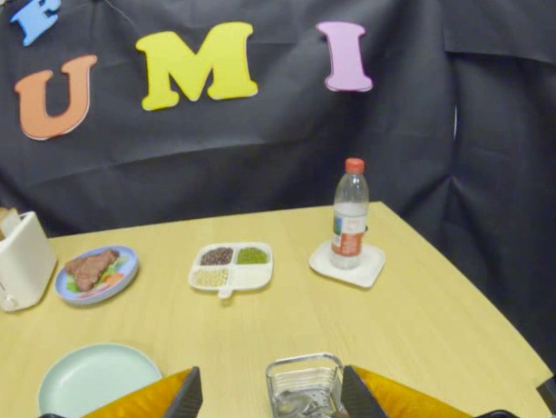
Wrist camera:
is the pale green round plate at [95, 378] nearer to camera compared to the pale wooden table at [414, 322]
yep
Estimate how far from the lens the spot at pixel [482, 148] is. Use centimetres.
74.5 centimetres
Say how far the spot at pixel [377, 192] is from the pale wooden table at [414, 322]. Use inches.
27.0 inches
